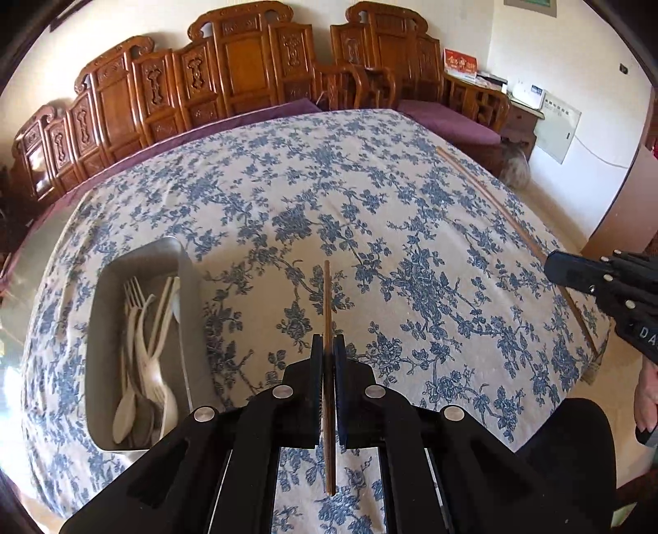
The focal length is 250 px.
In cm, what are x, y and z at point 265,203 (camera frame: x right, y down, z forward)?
(-9.1, -10.9, 34.5)

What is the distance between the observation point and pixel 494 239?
30.3 centimetres

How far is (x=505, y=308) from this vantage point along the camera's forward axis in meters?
0.236

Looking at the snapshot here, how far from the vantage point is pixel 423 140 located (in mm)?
500

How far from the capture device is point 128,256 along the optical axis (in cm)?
22.5

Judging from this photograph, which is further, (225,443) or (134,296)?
(134,296)

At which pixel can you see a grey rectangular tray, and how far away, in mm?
[187, 287], 214 mm

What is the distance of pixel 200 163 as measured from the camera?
0.446 m

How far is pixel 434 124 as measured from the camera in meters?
0.811

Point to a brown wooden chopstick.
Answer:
(327, 300)

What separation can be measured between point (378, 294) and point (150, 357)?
0.233m

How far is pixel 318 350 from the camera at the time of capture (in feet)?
0.353

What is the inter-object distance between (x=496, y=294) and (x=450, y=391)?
0.134m

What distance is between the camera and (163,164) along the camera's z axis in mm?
470

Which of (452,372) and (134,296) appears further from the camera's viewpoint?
(134,296)

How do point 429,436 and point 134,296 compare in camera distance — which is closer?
point 429,436

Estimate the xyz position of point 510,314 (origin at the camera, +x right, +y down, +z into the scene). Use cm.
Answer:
(20.6, 4.0, 23.2)

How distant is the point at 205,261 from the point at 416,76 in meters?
1.580

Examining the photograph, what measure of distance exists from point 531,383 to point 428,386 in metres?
0.125
